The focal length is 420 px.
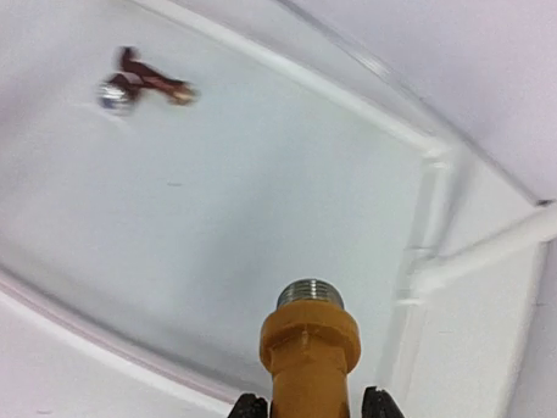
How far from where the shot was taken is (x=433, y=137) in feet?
1.783

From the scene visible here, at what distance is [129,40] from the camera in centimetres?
46.6

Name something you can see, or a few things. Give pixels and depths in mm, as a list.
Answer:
- yellow-orange faucet (310,383): 88 mm

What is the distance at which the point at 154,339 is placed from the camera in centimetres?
35.3

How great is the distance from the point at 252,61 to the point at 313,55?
0.302 feet

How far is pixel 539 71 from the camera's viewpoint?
18.97 inches

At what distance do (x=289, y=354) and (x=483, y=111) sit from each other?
609mm

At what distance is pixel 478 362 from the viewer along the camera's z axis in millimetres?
446

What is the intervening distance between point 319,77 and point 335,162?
0.123 m

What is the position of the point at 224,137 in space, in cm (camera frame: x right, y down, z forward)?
(-5.9, -7.9, 45.6)

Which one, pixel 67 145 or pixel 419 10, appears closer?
pixel 67 145

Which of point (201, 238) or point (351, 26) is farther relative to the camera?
point (351, 26)

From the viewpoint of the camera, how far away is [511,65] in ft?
1.647

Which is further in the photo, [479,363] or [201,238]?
[479,363]

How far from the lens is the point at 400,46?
1.915ft

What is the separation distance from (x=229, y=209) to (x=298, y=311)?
0.325 meters

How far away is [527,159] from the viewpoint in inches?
23.60

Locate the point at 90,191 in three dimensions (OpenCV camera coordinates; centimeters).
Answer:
(-18.4, -1.6, 38.5)
